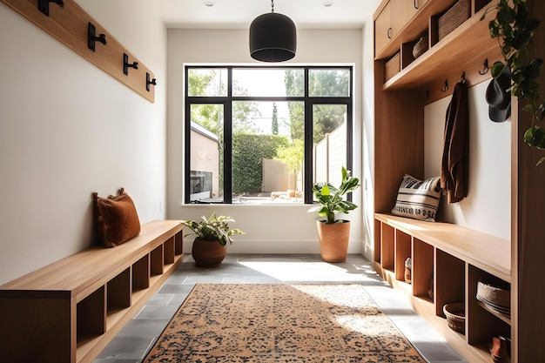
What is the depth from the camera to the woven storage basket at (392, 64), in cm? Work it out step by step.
Edges: (399, 51), (386, 81)
Actual size across the view ~ 32.0 cm
Apparent size = sqrt((399 - 386)**2 + (81 - 51)**2) = 33 px
Focal length ~ 380 px
Distance from the camera = focal length * actual size / apparent size = 380 * 32.0 / 33 = 368.5 cm
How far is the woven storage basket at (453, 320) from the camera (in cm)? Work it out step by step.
Edges: (460, 302), (460, 333)
Actual size across the view ~ 19.1 cm
Apparent size = 333 - 302 = 31 px
Distance from the camera = focal length * actual size / apparent size = 380 * 19.1 / 31 = 234.1 cm
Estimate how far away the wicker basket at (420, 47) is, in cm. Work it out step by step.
Edges: (427, 38), (412, 55)
Actual size across the view ~ 18.4 cm
Apparent size = sqrt((427 - 412)**2 + (55 - 38)**2) = 23 px
Distance from the camera = focal length * actual size / apparent size = 380 * 18.4 / 23 = 304.0 cm
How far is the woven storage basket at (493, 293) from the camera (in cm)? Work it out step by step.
Edges: (476, 290), (510, 301)
Actual size across the view ~ 17.5 cm
Apparent size = sqrt((510 - 476)**2 + (301 - 290)**2) = 36 px
Distance from the camera = focal length * actual size / apparent size = 380 * 17.5 / 36 = 184.7 cm
